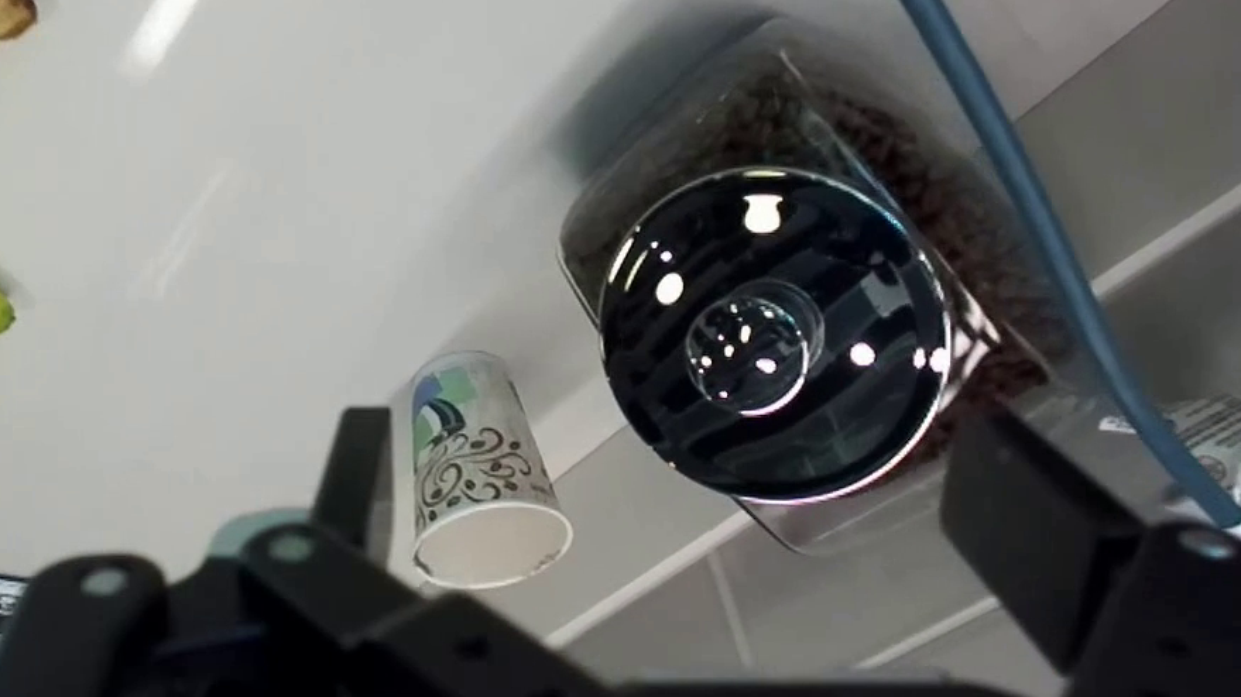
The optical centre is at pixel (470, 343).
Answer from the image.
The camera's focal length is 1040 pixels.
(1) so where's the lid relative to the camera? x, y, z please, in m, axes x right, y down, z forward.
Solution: (0.107, -0.012, 0.365)
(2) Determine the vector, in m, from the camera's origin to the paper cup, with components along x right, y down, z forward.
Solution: (0.012, 0.104, 0.579)
